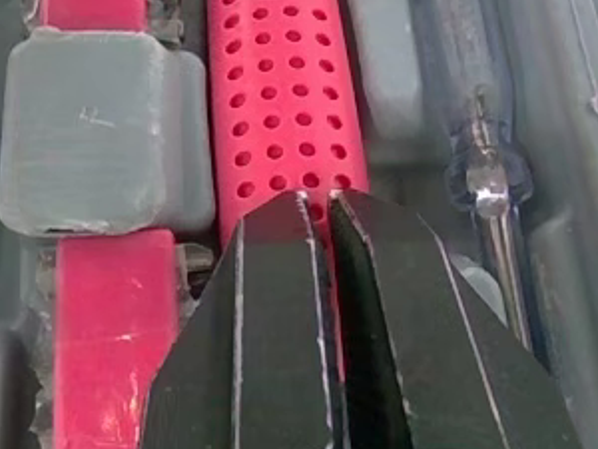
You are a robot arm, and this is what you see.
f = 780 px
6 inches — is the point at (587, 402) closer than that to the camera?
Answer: Yes
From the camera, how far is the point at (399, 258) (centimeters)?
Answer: Approx. 7.5 centimeters
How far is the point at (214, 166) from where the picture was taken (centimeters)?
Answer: Approx. 11.1 centimeters
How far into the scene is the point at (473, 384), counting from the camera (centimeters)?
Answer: Approx. 6.3 centimeters
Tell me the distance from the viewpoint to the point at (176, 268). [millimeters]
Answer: Approx. 101 millimeters
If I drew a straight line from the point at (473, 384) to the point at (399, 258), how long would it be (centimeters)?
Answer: Approx. 1.6 centimeters
